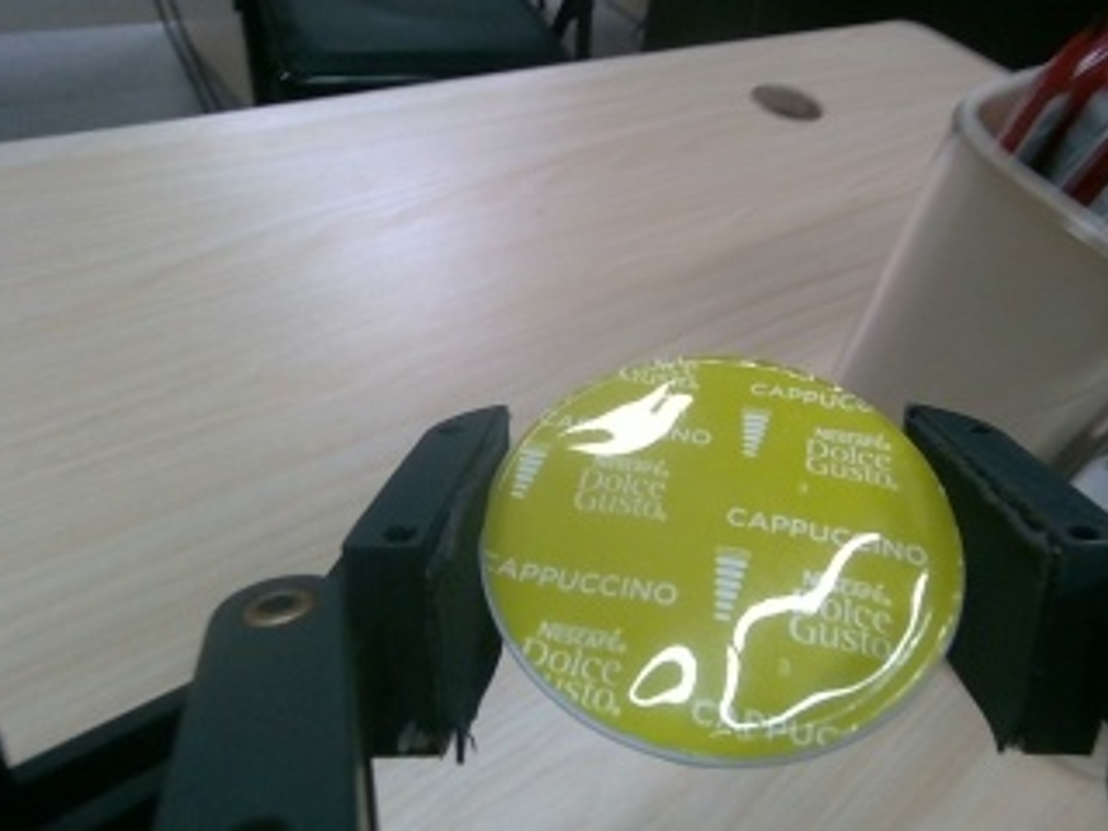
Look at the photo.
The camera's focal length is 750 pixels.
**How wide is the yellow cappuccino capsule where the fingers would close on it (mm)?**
Roughly 50 mm.

